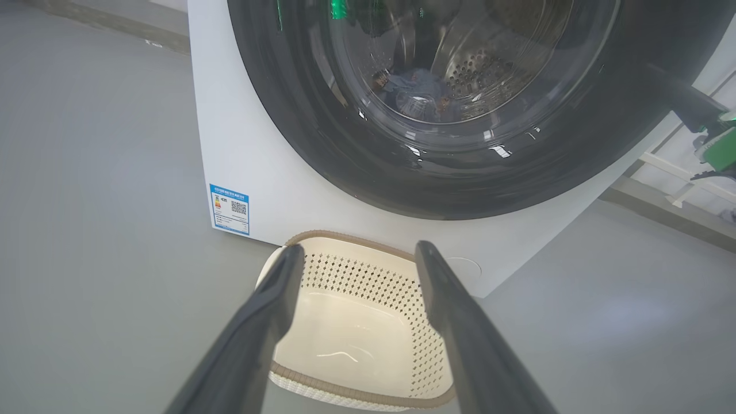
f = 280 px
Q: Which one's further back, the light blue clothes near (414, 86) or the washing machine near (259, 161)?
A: The washing machine is further away.
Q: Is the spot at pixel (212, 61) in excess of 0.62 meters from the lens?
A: No.
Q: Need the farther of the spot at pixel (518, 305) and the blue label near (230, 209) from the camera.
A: The more distant is the spot at pixel (518, 305).
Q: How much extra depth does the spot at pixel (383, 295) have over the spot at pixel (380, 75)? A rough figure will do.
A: 0.19 meters.
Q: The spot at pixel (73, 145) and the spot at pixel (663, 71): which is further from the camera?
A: the spot at pixel (73, 145)
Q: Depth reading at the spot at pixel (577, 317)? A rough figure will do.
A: Depth: 0.67 meters.
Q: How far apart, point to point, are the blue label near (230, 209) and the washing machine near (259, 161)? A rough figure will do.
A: About 0.13 meters apart.
